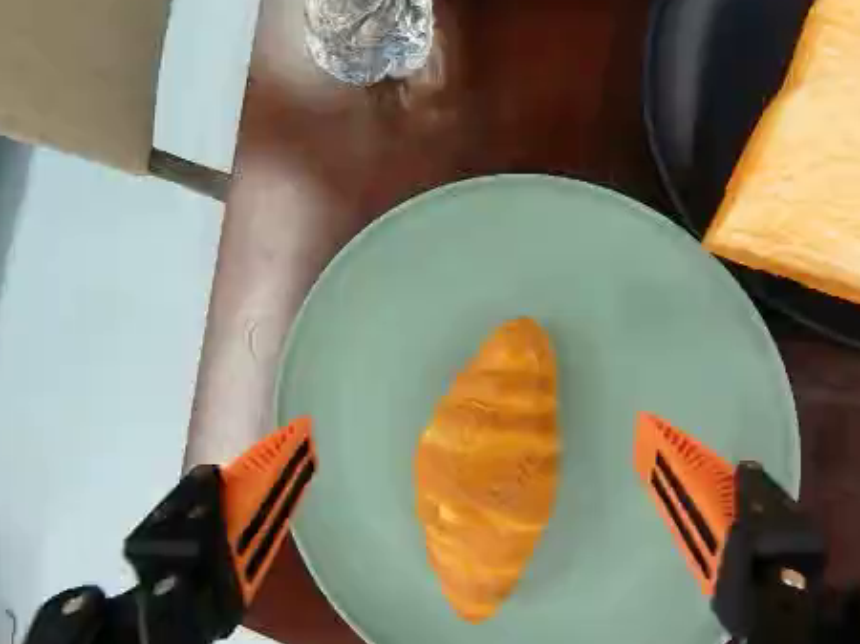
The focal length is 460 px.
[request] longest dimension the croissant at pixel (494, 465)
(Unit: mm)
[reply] 130 mm
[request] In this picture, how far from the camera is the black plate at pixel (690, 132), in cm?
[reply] 21.2 cm
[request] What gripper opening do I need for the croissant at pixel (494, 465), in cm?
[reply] 6.6 cm
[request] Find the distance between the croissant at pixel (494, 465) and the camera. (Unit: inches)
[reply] 7.8 in
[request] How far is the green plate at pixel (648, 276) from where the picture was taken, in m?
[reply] 0.209 m
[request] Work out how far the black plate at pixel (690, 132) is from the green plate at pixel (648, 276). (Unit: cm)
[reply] 7.1 cm
